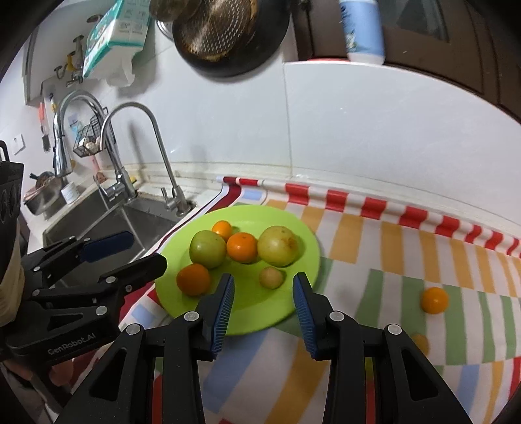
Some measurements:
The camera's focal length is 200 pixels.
Q: Looking at the small orange fruit at <241, 246>, how wide is it? Measure in cm.
A: 3.8 centimetres.
Q: Planning a pinch grasp on the yellowish fruit at <272, 277>: how wide is it? Measure in cm.
A: 2.8 centimetres.
